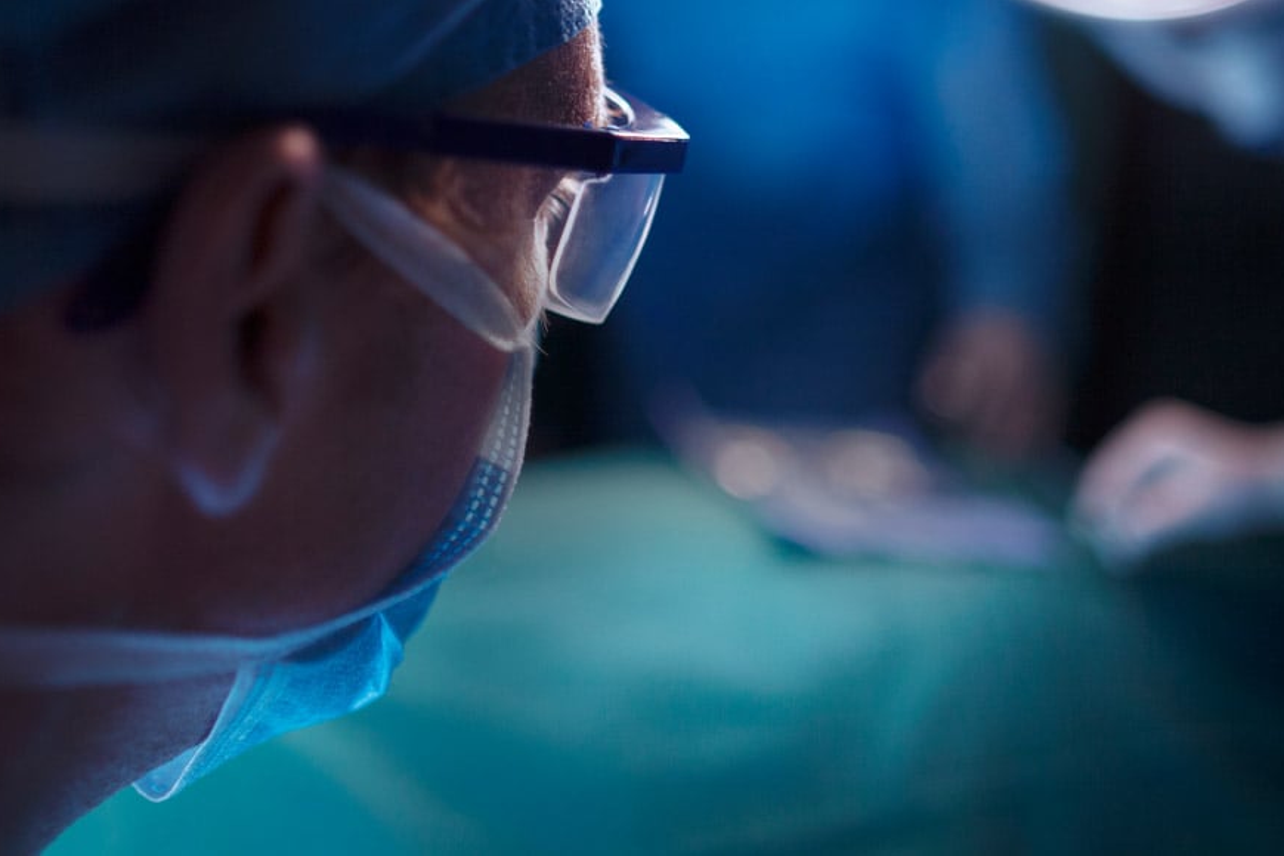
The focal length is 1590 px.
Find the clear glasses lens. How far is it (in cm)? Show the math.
Location: (599, 243)
Edges: (568, 317), (628, 175)
Size in the image = √((628 - 568)² + (317 - 175)²) = 154 px
True size ≈ 3.3 cm
Distance = focal length × true size / size in the image = 1590 × 3.3 / 154 = 34.1 cm
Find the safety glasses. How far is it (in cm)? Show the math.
Location: (579, 194)
Edges: (313, 119), (650, 221)
Size in the image = √((650 - 313)² + (221 - 119)²) = 352 px
True size ≈ 7.3 cm
Distance = focal length × true size / size in the image = 1590 × 7.3 / 352 = 33.0 cm
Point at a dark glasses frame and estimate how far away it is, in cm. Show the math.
Location: (528, 141)
Edges: (306, 119), (687, 145)
Size in the image = √((687 - 306)² + (145 - 119)²) = 382 px
True size ≈ 6.8 cm
Distance = focal length × true size / size in the image = 1590 × 6.8 / 382 = 28.3 cm
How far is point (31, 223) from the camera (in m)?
0.250
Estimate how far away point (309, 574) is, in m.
0.305
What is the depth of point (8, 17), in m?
0.240
